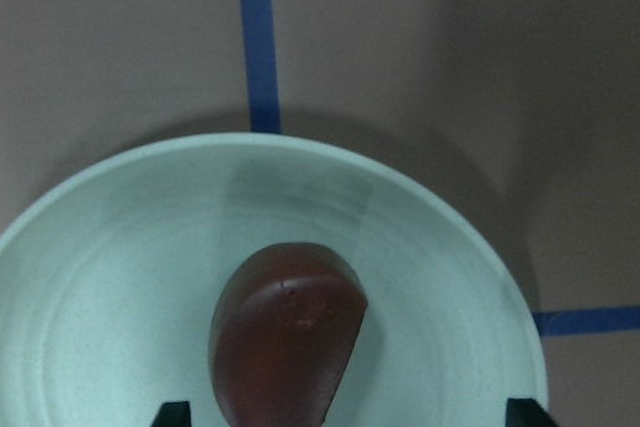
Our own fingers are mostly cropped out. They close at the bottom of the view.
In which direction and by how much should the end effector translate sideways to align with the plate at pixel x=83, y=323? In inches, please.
Approximately 3.6 inches to the left.
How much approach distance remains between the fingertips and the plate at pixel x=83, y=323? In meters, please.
Still 0.045 meters.
